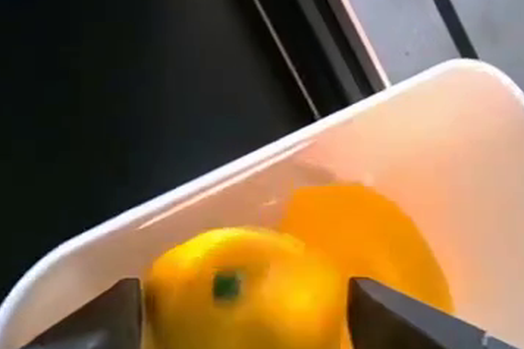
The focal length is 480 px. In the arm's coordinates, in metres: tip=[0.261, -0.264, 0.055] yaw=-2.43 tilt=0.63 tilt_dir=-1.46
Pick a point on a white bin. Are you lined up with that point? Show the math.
White bin: pixel (493, 113)
Where the gripper would land if it went straight down: (253, 298)
Offset right in the picture ≈ 0.061 m
Offset up in the picture ≈ 0.046 m
Picture right, in the arm's axes = (cos(yaw), sin(yaw)) = (cos(-2.43), sin(-2.43)) = (-0.757, -0.653)
Picture up, in the arm's axes = (-sin(yaw), cos(yaw)) = (0.653, -0.757)
Move = offset right × picture right + offset up × picture up = 0.061 × (-0.757, -0.653) + 0.046 × (0.653, -0.757) = (-0.016, -0.075) m
Goal = tip + move = (0.261, -0.264) + (-0.016, -0.075) = (0.245, -0.339) m
Distance to move = √((-0.016)² + (-0.075)²) = 0.077 m
Lined up (within 0.02 m)? 0.077 ≥ 0.02, so no
